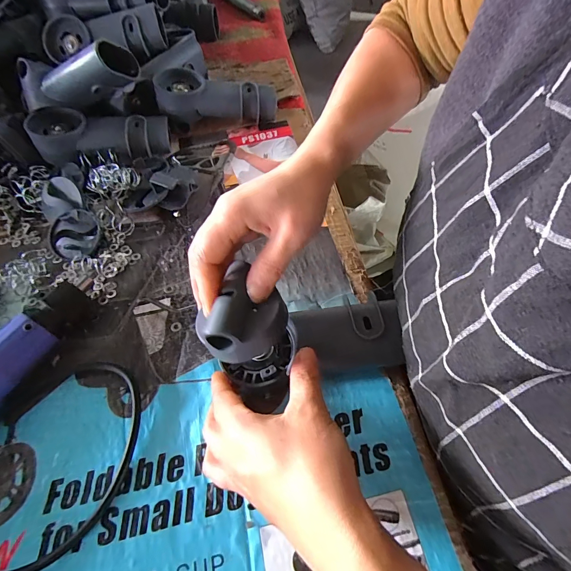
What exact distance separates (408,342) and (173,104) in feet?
1.379

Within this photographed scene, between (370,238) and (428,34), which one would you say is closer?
(428,34)

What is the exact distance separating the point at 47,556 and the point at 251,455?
16.7 cm

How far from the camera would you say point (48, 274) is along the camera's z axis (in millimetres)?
350

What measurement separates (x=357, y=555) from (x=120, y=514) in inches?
7.24

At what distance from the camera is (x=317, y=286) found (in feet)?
1.100

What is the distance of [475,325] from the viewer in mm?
143

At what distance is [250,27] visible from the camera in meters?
0.657

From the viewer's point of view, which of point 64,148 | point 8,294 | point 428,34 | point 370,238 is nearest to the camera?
point 428,34

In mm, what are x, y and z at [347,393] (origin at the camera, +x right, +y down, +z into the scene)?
(51, 89, 275)

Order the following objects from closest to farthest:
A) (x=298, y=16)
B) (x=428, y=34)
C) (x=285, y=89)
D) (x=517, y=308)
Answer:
(x=517, y=308), (x=428, y=34), (x=285, y=89), (x=298, y=16)

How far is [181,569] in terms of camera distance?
225 millimetres

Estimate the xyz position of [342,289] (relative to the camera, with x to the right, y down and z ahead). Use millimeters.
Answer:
(57, 4, 332)

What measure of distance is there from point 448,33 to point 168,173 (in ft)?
1.008

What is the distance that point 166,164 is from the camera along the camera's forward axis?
427 mm

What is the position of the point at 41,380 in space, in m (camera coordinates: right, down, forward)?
(-0.215, 0.083, 0.294)

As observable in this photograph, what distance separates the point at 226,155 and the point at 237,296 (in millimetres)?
294

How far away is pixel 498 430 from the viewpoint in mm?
158

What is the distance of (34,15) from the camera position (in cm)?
47.8

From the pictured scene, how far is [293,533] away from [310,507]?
0.067 feet

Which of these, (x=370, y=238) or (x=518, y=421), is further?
(x=370, y=238)

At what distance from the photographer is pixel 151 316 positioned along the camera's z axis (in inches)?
12.85

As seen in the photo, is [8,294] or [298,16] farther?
[298,16]
